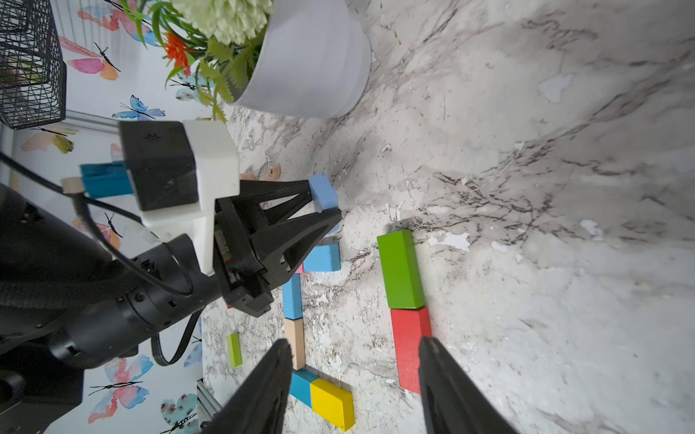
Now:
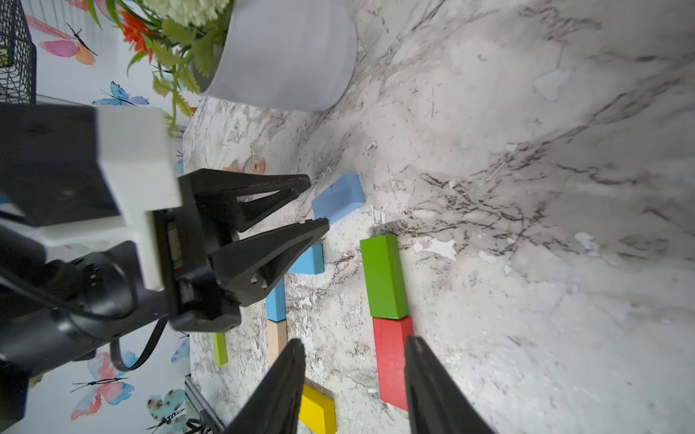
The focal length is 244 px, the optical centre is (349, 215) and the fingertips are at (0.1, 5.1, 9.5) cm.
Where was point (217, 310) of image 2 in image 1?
[258, 289]
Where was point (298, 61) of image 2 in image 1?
[319, 72]
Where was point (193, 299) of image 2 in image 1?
[239, 279]
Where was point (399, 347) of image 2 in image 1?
[417, 336]
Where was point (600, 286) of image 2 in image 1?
[605, 268]
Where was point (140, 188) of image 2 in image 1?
[215, 178]
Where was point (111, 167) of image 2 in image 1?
[200, 162]
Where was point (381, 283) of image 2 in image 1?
[398, 275]
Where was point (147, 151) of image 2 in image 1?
[223, 149]
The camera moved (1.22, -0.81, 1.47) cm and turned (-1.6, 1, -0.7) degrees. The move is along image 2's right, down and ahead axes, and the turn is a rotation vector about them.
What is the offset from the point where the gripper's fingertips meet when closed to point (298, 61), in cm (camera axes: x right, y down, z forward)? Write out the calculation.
Same point in image 1: (319, 72)
Lens distortion: small
Without the rotation = (319, 72) rotated by (1.6, -1, 0.7) degrees = (316, 62)
Disparity in x = 316 - 298 = 18 px
Pixels from centre = 316 - 349 = -33 px
Depth = (focal length * move right - pixels from centre * move ahead) / disparity = (244 * 1.22 - (-33) * 1.47) / 18 = (297.68 - (-48.51)) / 18 = 346.19 / 18 = 19.2 cm
Right of the camera: about -4.0 cm
Down from the camera: about -11.4 cm
From the fingertips = (right, down, depth) - fingertips = (-4.0, -11.4, 19.2) - (0.1, 5.1, 9.5) = (-4.1, -16.5, 9.7) cm
Is that point where the fingertips would close? no
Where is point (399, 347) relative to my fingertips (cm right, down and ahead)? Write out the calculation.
Same point in image 1: (417, 336)
Lens distortion: small
Without the rotation = (417, 336) rotated by (1.6, -1, 0.7) degrees = (410, 328)
Disparity in y = 328 - 347 = -19 px
Pixels from centre = 328 - 215 = 113 px
Depth = (focal length * move down - pixels from centre * move ahead) / disparity = (244 * (-0.81) - 113 * 1.47) / (-19) = (-197.64 - 166.11) / (-19) = -363.75 / (-19) = 19.1 cm
Right of the camera: about 4.0 cm
Down from the camera: about 9.6 cm
From the fingertips = (right, down, depth) - fingertips = (4.0, 9.6, 19.1) - (0.1, 5.1, 9.5) = (3.9, 4.5, 9.6) cm
Is that point where the fingertips would close? no
